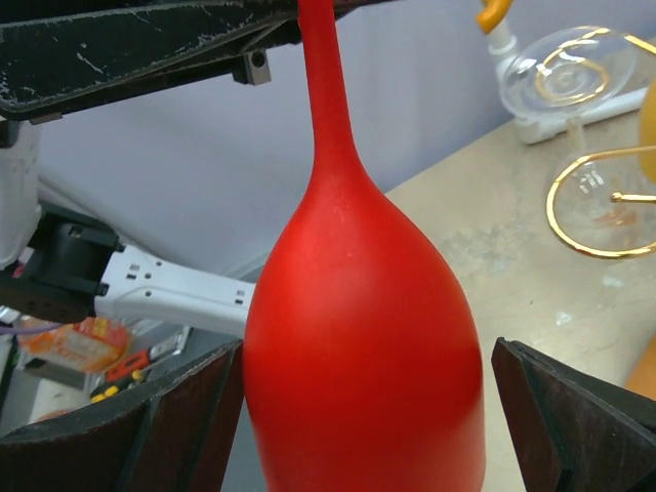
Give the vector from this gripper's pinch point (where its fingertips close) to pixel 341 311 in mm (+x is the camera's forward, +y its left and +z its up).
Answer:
(-40, 12, 13)

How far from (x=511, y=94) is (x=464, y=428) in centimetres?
20.1

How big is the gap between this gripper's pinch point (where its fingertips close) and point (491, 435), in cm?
40.0

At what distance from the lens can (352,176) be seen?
0.114m

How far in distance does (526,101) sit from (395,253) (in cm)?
18.1

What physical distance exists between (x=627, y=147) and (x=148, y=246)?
0.744 metres

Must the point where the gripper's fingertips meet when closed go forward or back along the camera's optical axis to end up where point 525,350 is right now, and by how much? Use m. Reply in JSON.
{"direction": "back", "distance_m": 0.033}

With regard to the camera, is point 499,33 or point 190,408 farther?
point 499,33

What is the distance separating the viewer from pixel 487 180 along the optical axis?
0.646 m

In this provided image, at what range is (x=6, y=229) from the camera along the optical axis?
36.4cm

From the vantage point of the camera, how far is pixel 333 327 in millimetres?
107

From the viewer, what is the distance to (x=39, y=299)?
41.3cm

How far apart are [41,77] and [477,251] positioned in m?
0.546

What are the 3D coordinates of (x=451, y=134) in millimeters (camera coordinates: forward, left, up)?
(721, -205, 184)

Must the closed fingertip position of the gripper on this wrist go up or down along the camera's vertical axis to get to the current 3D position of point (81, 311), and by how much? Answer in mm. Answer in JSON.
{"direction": "down", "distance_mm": 31}

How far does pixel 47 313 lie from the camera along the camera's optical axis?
0.432 metres

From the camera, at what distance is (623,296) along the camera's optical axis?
46.0 centimetres

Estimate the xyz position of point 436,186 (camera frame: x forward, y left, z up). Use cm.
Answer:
(69.7, -17.3, 9.6)

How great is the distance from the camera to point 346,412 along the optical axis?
108mm

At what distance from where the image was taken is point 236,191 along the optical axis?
732 mm

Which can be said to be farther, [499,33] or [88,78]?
[499,33]

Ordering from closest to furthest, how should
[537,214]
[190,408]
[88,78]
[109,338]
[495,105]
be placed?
1. [190,408]
2. [88,78]
3. [537,214]
4. [495,105]
5. [109,338]

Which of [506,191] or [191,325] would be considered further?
[506,191]

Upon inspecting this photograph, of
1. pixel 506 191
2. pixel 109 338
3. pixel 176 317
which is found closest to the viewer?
pixel 176 317

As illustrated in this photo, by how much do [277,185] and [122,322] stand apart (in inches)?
17.36

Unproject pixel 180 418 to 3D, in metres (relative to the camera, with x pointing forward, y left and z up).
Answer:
(0.097, 0.031, -0.036)

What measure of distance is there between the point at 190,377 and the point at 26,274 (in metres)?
0.377
